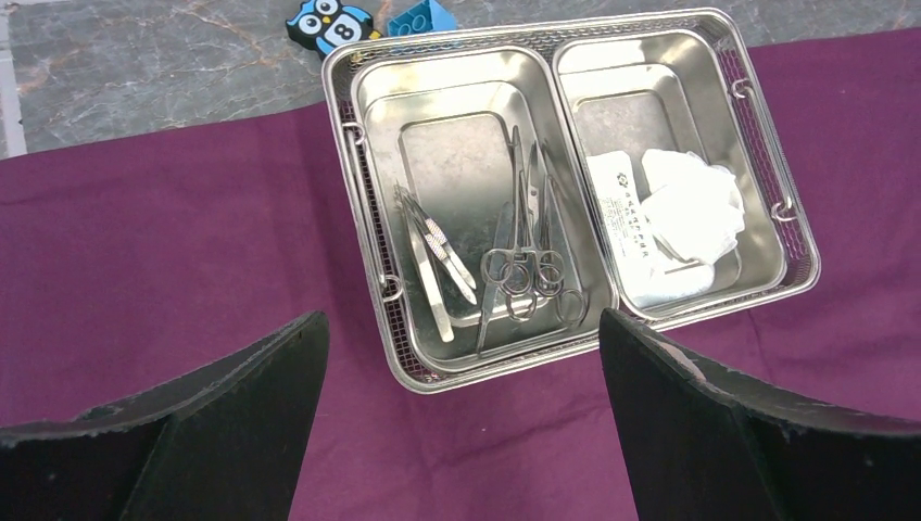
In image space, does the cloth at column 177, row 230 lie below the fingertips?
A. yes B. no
B
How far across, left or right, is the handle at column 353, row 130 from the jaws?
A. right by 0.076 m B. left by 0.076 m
B
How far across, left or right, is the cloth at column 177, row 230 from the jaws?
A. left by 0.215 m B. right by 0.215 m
A
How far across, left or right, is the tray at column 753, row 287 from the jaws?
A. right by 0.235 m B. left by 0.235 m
A
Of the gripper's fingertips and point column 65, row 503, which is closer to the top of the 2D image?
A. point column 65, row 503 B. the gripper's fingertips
B
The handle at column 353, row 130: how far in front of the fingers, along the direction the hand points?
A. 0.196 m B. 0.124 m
A
